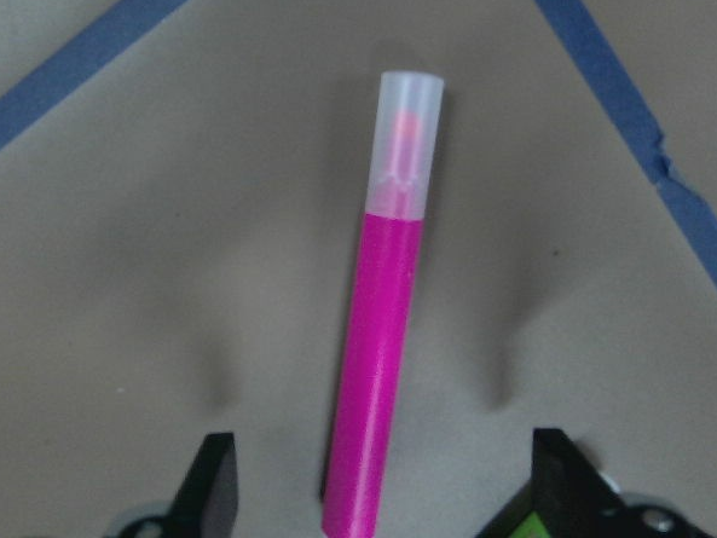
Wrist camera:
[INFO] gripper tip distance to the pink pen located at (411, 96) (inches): 4
